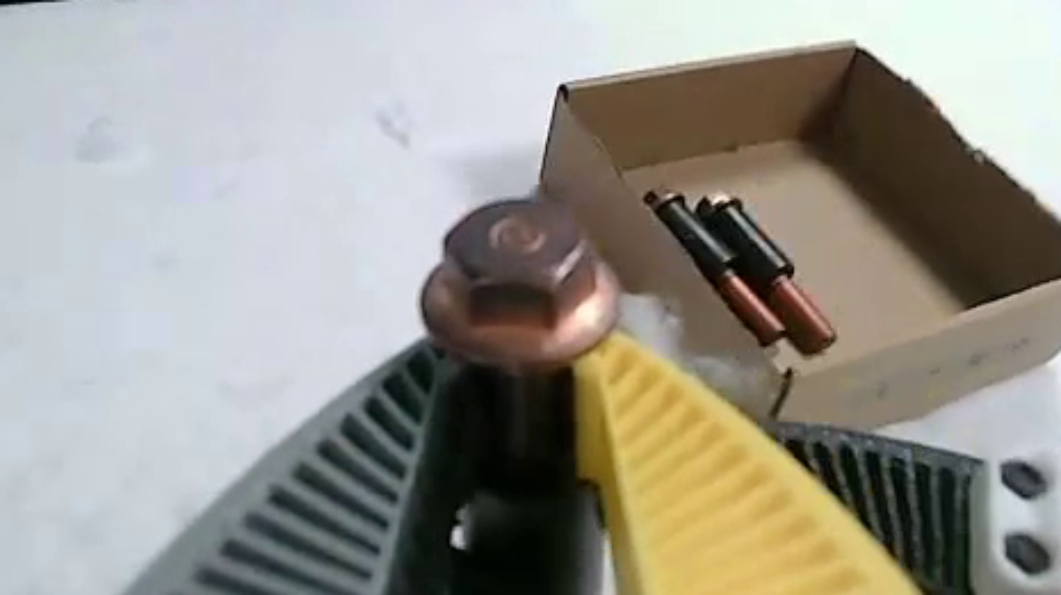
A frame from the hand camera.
**Give me the width of the bolt at pixel (509, 283), please. [centimetres]**
2.0cm

